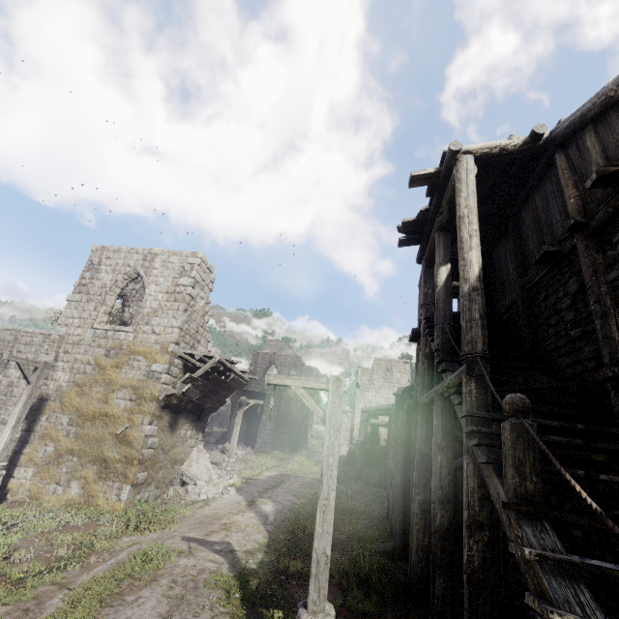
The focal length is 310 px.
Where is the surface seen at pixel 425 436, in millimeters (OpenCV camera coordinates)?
(3413, 3756, 9141)

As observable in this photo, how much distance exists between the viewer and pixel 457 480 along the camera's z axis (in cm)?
1266

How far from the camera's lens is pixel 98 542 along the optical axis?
8.96 metres

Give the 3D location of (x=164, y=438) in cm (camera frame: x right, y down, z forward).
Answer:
(-636, 568, 1361)

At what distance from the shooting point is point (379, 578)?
8.09 meters

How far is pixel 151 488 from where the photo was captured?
1296 cm

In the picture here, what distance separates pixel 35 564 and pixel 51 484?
536cm

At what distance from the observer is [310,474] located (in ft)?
72.8

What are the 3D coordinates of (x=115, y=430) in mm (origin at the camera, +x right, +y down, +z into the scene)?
(-7729, 4838, 12336)

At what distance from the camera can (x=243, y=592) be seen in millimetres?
7152

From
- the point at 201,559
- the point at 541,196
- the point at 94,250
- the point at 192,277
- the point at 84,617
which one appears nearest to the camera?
the point at 84,617

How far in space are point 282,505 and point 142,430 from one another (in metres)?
7.06

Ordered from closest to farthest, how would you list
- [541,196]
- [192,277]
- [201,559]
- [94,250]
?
1. [541,196]
2. [201,559]
3. [192,277]
4. [94,250]

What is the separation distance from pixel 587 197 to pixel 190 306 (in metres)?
14.4

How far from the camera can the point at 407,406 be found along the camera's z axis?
10875 millimetres

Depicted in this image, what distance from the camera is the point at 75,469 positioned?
11.9m

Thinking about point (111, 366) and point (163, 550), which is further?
point (111, 366)

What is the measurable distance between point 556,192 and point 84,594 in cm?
1327

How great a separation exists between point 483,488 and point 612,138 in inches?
254

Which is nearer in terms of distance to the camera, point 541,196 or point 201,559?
point 541,196

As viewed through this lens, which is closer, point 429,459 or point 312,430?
point 429,459

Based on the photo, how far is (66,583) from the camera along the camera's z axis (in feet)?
21.4

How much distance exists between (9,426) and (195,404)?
662 centimetres
